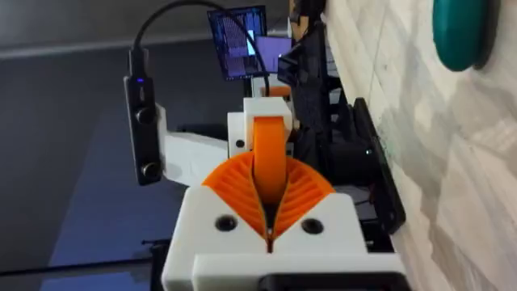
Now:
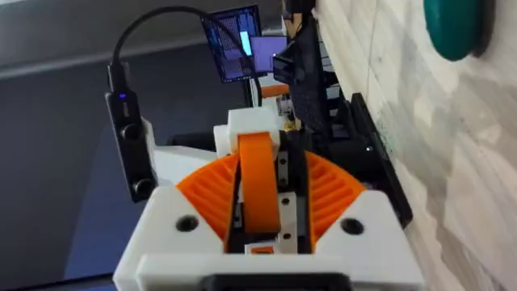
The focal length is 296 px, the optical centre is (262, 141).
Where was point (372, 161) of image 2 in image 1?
[372, 163]
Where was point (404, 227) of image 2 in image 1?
[395, 228]
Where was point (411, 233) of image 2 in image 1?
[403, 233]
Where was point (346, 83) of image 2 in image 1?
[349, 88]
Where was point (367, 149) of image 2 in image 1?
[367, 152]
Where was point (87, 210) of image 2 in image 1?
[80, 197]
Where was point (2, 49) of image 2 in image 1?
[4, 30]
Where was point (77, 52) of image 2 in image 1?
[80, 39]
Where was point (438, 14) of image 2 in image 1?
[445, 27]
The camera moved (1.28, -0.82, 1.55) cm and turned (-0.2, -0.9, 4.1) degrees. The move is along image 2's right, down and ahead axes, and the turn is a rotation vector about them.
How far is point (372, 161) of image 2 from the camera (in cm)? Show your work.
Match in image 1: (372, 163)
Lens distortion: small
With the camera's turn undone = (372, 163) rotated by (0.2, 0.9, -4.1) degrees = (379, 154)
Shift in x = 379 - 372 = 7 px, too small to triangulate
Depth by eye ~ 39.9 cm
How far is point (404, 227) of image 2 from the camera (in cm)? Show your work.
Match in image 1: (395, 228)
Lens distortion: small
With the camera's turn undone = (395, 228) rotated by (0.2, 0.9, -4.1) degrees = (406, 218)
Shift in y = 218 - 227 = -9 px, too small to triangulate
Depth by eye ~ 37.3 cm
